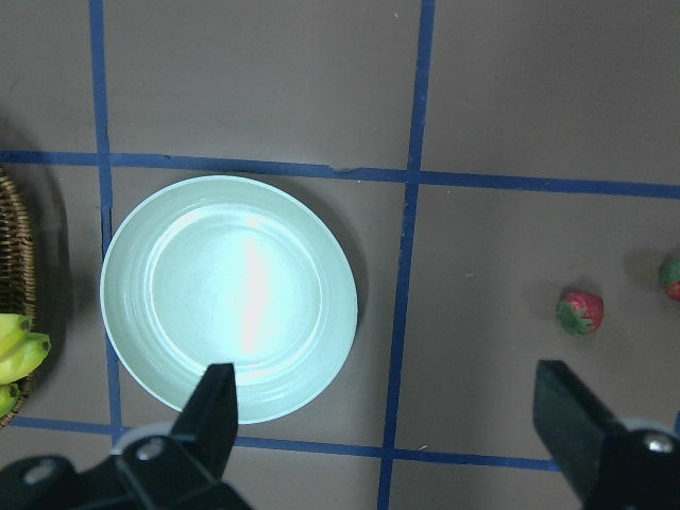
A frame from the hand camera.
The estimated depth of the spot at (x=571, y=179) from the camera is 0.371 metres.
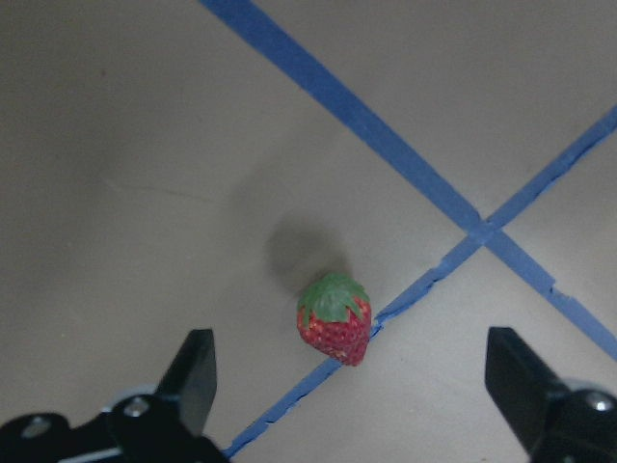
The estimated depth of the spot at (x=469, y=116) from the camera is 0.166 metres.
